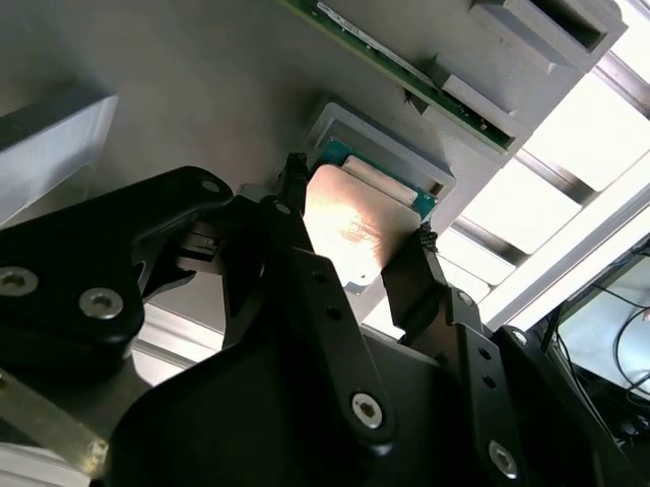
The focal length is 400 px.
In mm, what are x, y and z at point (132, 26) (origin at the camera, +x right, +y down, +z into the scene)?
(-65, -73, 136)

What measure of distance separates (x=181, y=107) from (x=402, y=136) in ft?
0.277

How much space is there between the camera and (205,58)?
0.141m

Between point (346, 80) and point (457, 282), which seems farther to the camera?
point (457, 282)

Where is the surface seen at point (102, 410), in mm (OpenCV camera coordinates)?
(-33, 25, 60)

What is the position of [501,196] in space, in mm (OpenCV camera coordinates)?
(78, -20, 176)

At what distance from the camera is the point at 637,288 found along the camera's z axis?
1090 mm

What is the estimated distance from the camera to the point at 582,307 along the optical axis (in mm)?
1133

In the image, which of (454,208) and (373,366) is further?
(454,208)

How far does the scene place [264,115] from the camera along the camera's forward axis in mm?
152

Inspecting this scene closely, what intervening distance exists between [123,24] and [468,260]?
173 millimetres

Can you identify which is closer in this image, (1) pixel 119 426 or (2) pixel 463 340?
(1) pixel 119 426

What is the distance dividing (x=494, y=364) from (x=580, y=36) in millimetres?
100

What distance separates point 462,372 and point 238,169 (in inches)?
4.61

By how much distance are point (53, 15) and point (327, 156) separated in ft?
0.343

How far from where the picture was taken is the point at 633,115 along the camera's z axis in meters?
0.156

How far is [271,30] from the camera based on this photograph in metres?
0.136

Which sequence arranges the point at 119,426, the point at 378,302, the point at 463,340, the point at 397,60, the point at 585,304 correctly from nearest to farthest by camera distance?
1. the point at 119,426
2. the point at 463,340
3. the point at 397,60
4. the point at 378,302
5. the point at 585,304

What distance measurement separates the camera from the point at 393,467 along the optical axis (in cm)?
6.1

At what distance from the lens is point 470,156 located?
157 millimetres

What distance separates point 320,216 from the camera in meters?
0.140

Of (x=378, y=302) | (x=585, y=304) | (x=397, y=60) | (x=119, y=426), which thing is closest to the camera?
(x=119, y=426)

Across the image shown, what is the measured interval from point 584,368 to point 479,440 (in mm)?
1536
